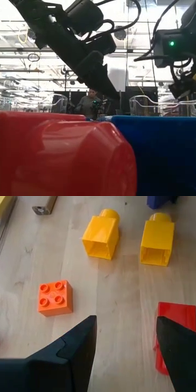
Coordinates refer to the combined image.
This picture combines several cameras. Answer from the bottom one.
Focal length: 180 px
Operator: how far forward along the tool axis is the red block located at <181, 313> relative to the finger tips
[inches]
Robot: About 1.5 inches.
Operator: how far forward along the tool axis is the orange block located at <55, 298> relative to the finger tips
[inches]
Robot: About 2.8 inches.
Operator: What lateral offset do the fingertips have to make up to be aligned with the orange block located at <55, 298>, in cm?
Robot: 6.7 centimeters left.
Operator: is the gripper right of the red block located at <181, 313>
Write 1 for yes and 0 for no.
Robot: 0
